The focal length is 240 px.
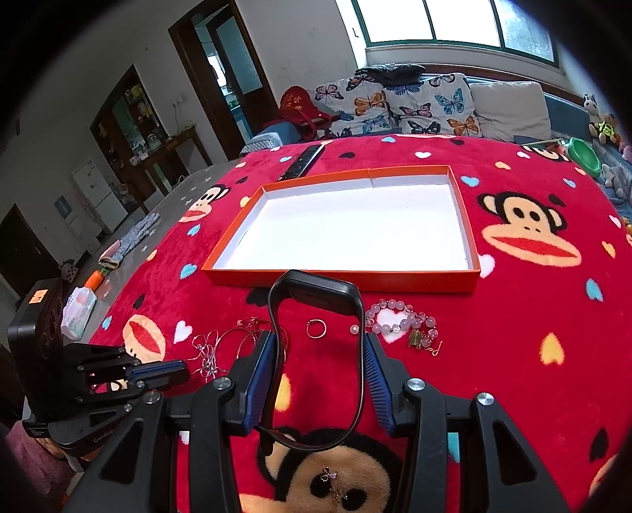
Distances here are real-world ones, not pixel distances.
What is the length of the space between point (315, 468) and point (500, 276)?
223mm

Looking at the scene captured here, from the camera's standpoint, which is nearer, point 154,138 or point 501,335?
point 501,335

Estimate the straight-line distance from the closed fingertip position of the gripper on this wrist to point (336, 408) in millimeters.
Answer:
68

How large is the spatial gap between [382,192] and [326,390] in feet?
0.834

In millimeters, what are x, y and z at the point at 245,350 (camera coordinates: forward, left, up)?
(209, 67, -72)

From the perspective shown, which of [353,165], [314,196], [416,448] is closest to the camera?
[416,448]

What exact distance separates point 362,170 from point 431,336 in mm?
243

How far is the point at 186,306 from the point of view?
0.908 ft

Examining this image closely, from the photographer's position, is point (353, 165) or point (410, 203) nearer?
point (410, 203)

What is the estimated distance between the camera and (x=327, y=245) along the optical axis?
27.1 cm

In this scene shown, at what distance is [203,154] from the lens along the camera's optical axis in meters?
2.339

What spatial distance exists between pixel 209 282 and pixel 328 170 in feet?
0.898

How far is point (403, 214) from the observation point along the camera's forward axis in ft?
0.880

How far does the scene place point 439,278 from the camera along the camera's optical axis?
0.569 ft

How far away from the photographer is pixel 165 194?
194.5 cm

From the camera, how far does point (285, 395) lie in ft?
0.566

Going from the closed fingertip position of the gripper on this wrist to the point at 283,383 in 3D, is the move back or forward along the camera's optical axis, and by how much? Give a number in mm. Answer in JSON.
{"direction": "forward", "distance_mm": 51}

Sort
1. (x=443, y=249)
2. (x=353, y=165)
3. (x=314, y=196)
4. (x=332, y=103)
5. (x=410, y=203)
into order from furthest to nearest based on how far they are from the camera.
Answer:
(x=332, y=103)
(x=353, y=165)
(x=314, y=196)
(x=410, y=203)
(x=443, y=249)

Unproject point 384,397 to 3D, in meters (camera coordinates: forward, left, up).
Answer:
(0.069, -0.022, -0.041)

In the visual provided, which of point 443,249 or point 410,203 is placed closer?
point 443,249

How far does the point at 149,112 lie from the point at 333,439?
12.020ft

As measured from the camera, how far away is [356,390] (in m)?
0.161

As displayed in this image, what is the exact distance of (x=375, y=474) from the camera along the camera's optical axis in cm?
11.5

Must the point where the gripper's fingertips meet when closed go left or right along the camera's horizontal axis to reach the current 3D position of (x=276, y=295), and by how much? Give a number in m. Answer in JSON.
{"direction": "left", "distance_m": 0.023}

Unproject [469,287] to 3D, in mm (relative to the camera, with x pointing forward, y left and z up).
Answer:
(171, -124, -12)

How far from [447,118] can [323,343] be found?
1.572 m

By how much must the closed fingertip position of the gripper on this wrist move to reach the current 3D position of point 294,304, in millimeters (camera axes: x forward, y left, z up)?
(101, 23, 6)
